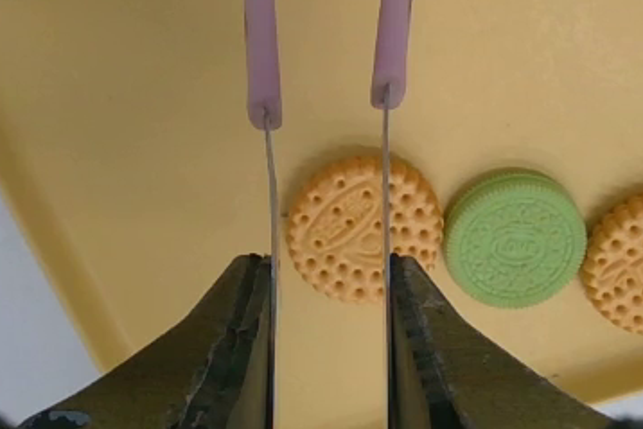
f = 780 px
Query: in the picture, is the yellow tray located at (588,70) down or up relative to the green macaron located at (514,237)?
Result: up
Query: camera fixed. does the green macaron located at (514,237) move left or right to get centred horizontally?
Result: left
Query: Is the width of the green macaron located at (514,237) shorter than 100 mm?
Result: yes
